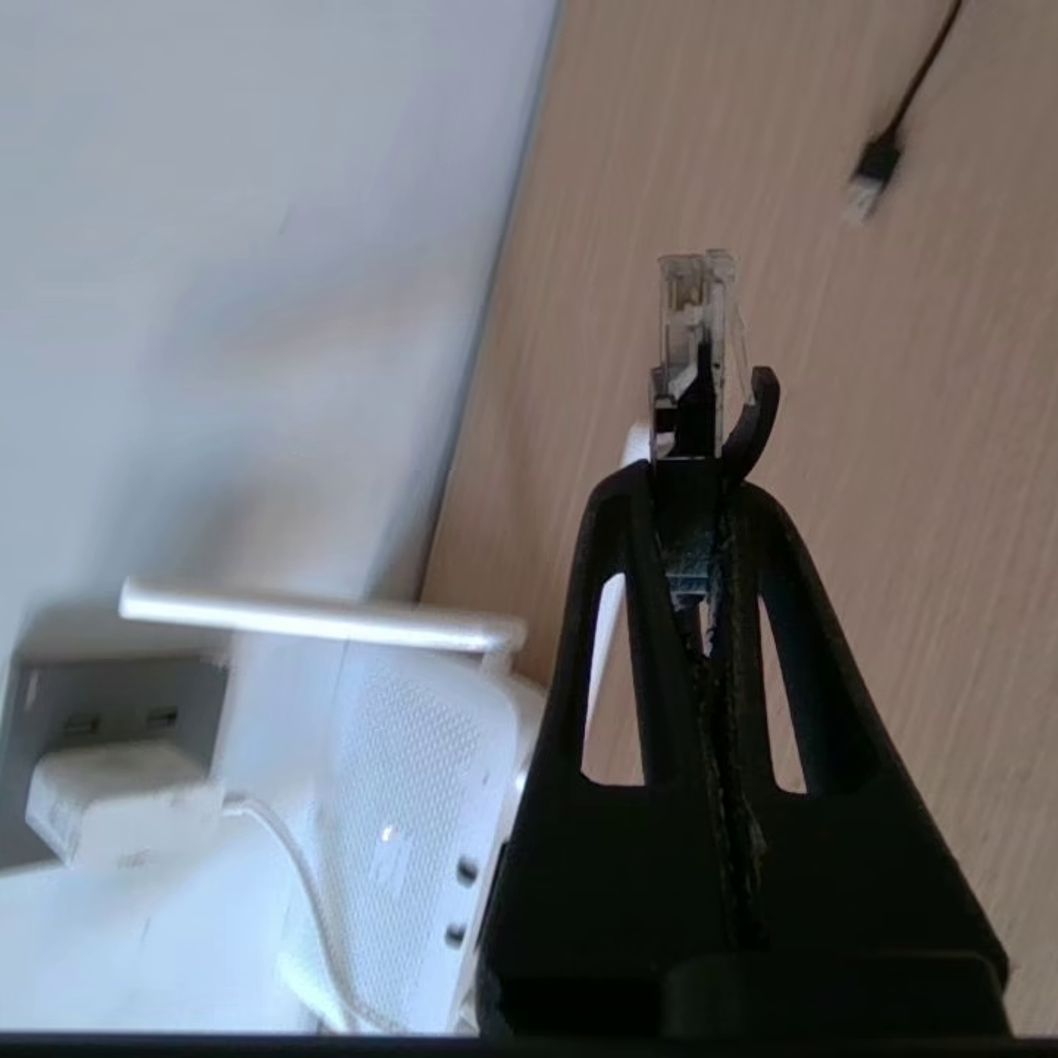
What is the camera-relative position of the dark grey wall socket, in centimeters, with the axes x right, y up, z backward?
[-20.0, -6.4, -39.1]

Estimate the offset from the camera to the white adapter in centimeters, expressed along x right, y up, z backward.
[-18.3, -9.8, -36.8]

